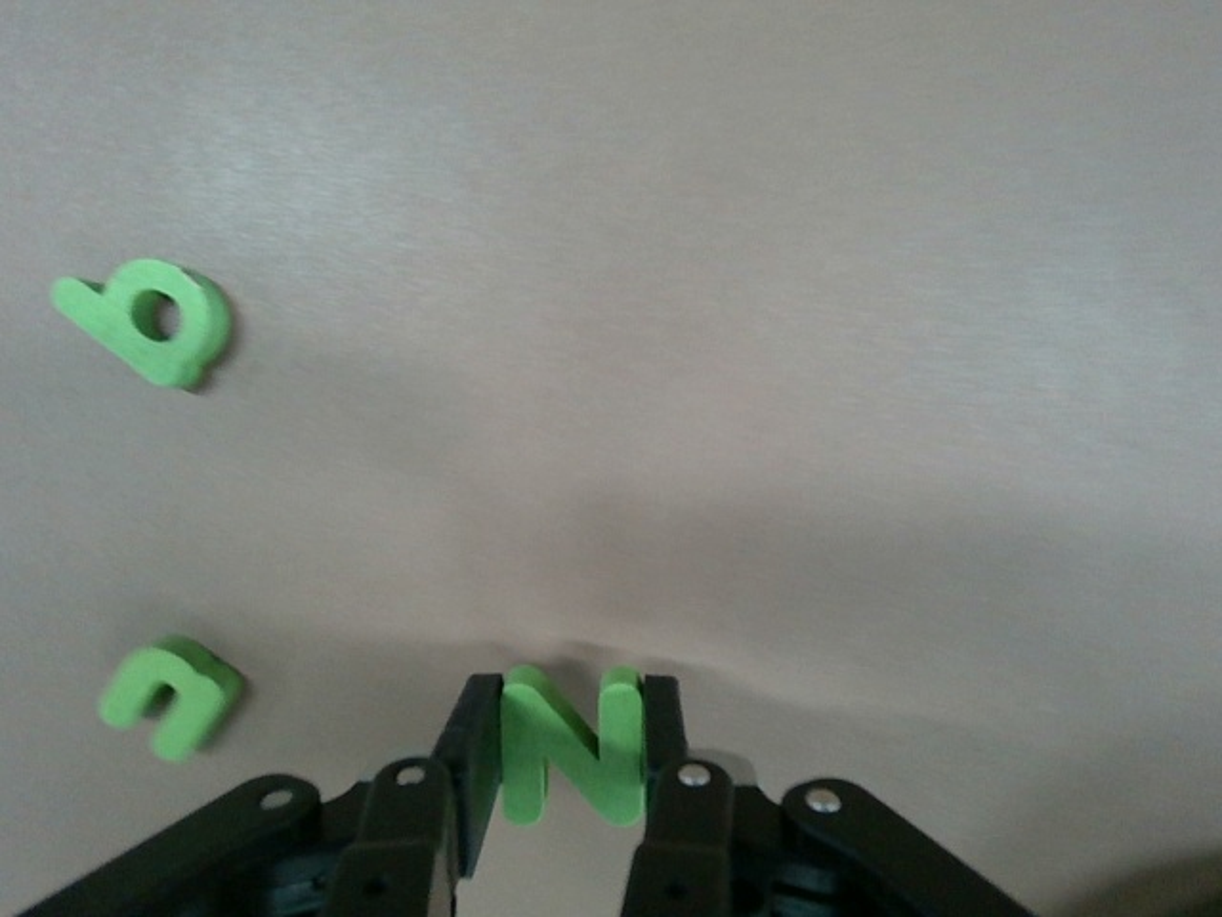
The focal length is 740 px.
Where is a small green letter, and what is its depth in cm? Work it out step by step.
Location: (176, 663)
Endpoints: (121, 663), (217, 725)
Size in the image = √((217 − 121)² + (725 − 663)²) = 114 px
True size ≈ 2.6 cm
Depth = focal length × true size ÷ size in the image = 740 × 2.6 ÷ 114 = 16.9 cm
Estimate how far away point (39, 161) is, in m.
0.163
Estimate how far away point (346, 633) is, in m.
0.175
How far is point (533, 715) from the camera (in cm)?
14.9
